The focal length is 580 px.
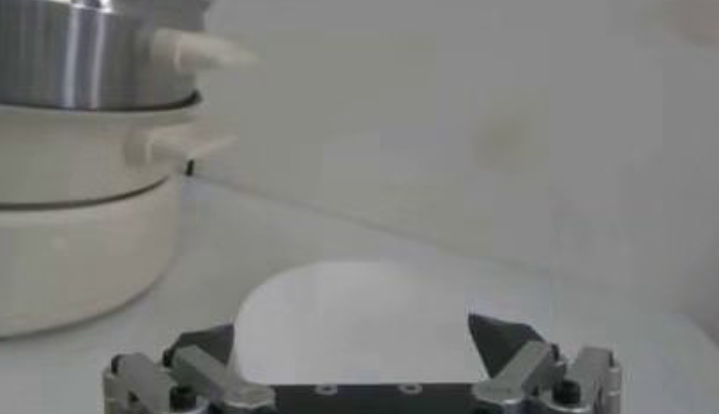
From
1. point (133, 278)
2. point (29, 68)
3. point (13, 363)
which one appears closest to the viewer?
point (29, 68)

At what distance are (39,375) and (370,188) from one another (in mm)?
449

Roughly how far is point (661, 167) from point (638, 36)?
146 mm

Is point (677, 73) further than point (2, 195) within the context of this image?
Yes

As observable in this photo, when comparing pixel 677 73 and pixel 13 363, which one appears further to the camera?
pixel 677 73

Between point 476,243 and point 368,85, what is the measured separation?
228 millimetres

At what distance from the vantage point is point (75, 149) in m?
0.33

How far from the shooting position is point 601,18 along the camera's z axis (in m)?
0.63

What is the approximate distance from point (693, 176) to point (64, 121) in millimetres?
637

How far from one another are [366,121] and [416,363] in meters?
0.34

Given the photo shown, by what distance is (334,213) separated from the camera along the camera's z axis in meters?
0.72

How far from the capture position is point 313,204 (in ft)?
2.38

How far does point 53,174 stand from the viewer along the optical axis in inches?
12.73

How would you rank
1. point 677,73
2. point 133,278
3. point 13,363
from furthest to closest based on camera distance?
point 677,73 > point 133,278 > point 13,363

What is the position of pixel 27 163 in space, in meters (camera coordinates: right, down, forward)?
(-0.184, -0.024, 0.311)

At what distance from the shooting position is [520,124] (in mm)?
671

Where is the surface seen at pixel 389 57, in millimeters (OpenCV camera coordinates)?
(34, -172, 671)

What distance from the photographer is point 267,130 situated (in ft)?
2.33

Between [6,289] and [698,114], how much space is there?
0.67 m

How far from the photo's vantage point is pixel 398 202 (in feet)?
2.34

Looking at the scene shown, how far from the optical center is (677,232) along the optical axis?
68.0 centimetres

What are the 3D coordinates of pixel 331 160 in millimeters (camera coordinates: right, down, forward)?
(-35, -57, 710)

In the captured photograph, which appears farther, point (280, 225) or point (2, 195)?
point (280, 225)
